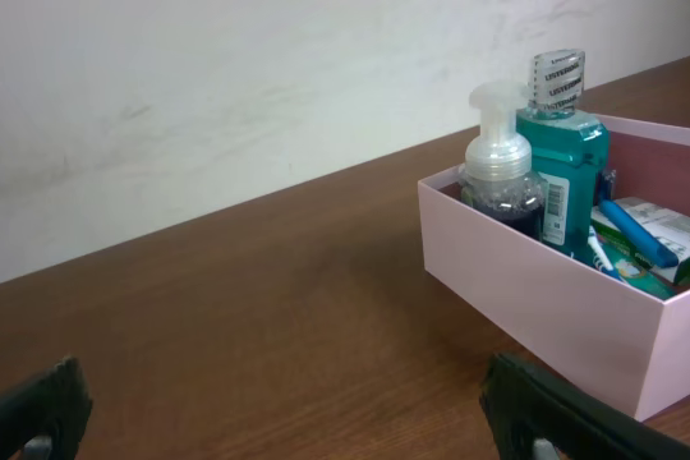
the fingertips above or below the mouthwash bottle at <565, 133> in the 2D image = Below
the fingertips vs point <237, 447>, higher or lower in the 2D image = Higher
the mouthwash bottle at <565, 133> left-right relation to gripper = Right
